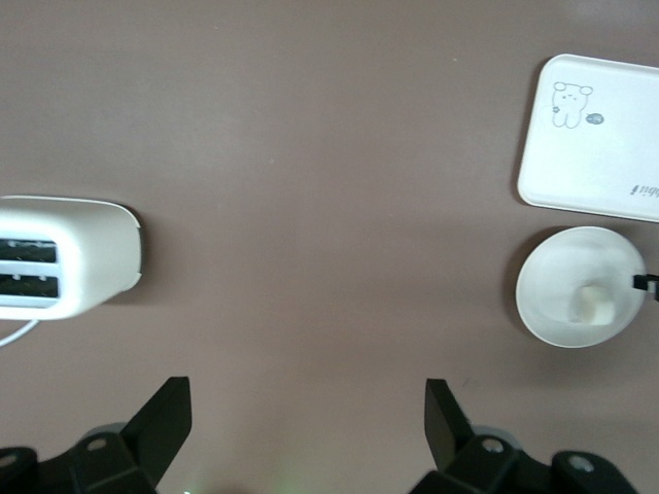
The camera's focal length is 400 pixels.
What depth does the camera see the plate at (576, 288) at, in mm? 650 mm
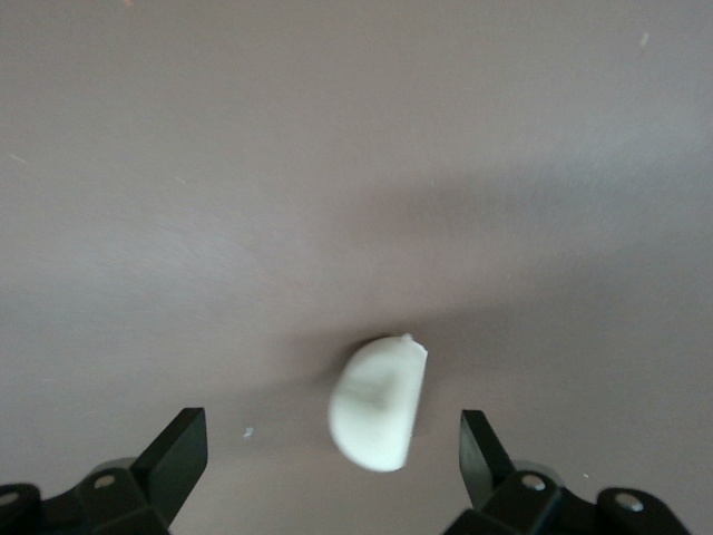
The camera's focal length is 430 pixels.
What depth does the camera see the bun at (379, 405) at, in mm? 212 mm
